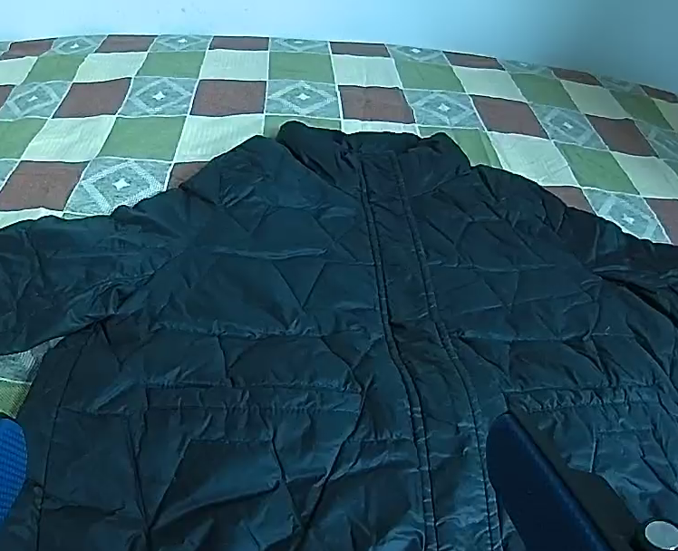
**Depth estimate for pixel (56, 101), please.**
about 0.699 metres

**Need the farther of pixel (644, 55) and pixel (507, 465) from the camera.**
pixel (644, 55)

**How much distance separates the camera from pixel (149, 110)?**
about 0.686 metres

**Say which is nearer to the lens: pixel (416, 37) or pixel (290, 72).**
pixel (290, 72)

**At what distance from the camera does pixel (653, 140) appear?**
about 0.771 metres

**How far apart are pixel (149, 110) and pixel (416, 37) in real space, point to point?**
about 0.489 metres

